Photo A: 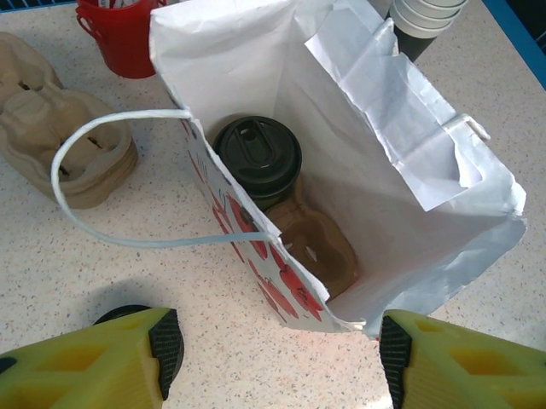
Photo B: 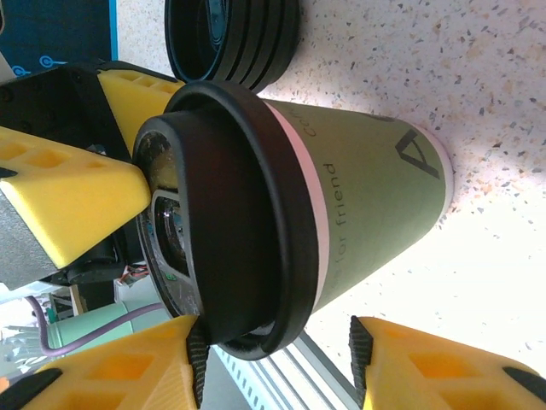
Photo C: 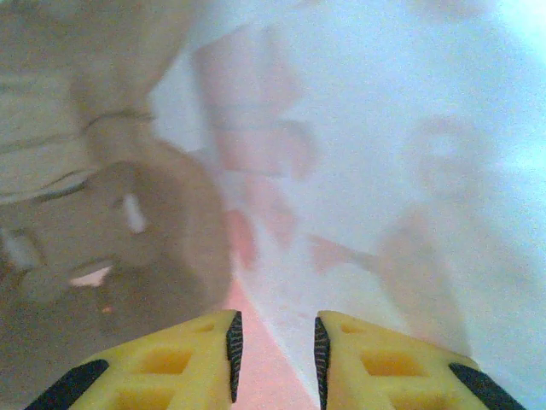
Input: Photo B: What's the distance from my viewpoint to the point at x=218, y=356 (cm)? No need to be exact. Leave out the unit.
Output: 40
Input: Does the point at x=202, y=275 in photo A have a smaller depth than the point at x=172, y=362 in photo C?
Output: No
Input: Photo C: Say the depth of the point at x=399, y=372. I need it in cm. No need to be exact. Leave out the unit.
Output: 7
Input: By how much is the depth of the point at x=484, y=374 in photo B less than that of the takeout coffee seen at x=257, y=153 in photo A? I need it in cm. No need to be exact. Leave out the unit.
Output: 26
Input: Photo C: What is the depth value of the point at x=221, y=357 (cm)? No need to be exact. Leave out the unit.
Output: 7
